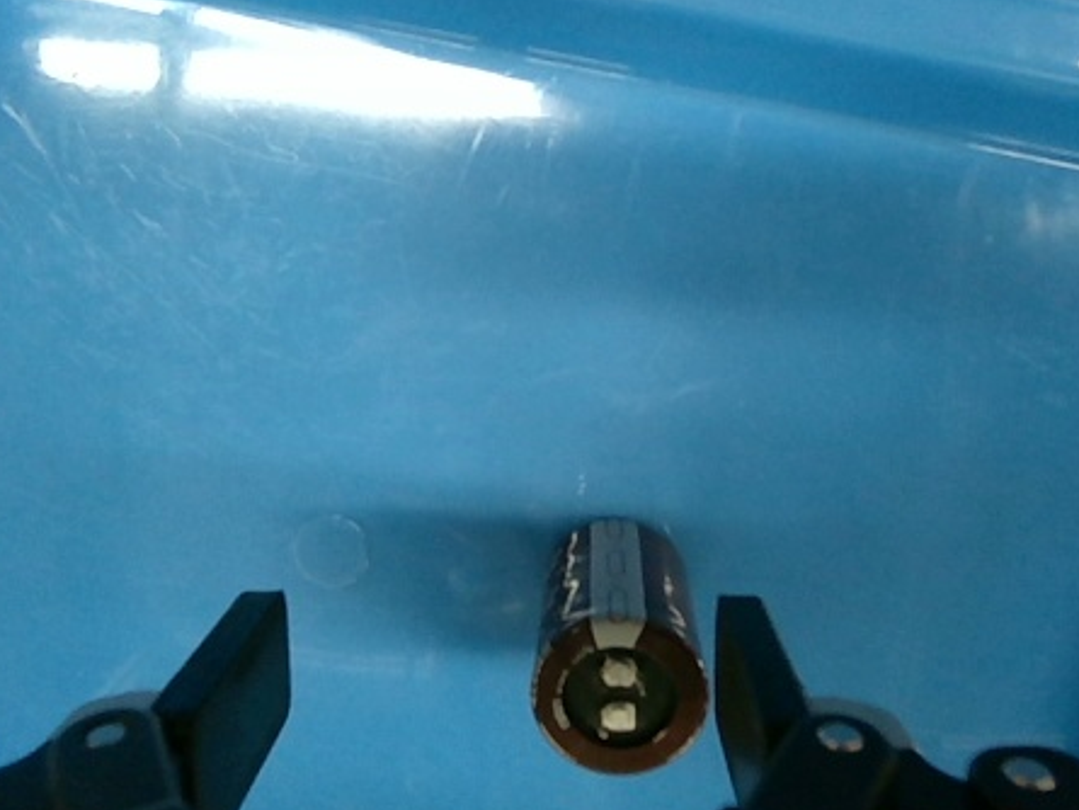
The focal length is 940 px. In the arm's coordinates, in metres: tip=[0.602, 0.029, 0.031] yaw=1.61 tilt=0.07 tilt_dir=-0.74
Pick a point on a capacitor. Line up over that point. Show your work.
Capacitor: at (617, 689)
Where the gripper would land: (517, 583)
Gap right in the image ≈ 0.020 m
Gap up in the image ≈ 0.004 m
Image right, in the arm's axes = (cos(yaw), sin(yaw)) = (cos(1.61), sin(1.61)) = (-0.039, 0.999)
Image up, in the arm's axes = (-sin(yaw), cos(yaw)) = (-0.999, -0.039)
Move = gap right · image right + gap up · image up = 0.020 · (-0.039, 0.999) + 0.004 · (-0.999, -0.039) = (-0.005, 0.020) m
Goal = tip + move = (0.602, 0.029) + (-0.005, 0.020) = (0.597, 0.049) m
Distance to move = √((-0.005)² + 0.020²) = 0.021 m
Already lined up (within 0.02 m)? 0.021 ≥ 0.02, so no
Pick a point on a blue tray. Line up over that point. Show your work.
Blue tray: at (316, 226)
Where the gripper would land: (517, 583)
Gap right in the image ≈ -0.038 m
Gap up in the image ≈ 0.077 m
Image right, in the arm's axes = (cos(yaw), sin(yaw)) = (cos(1.61), sin(1.61)) = (-0.039, 0.999)
Image up, in the arm's axes = (-sin(yaw), cos(yaw)) = (-0.999, -0.039)
Move = gap right · image right + gap up · image up = -0.038 · (-0.039, 0.999) + 0.077 · (-0.999, -0.039) = (-0.075, -0.041) m
Goal = tip + move = (0.602, 0.029) + (-0.075, -0.041) = (0.527, -0.012) m
Distance to move = √((-0.075)² + (-0.041)²) = 0.085 m
Already lined up (within 0.02 m)? 0.085 ≥ 0.02, so no
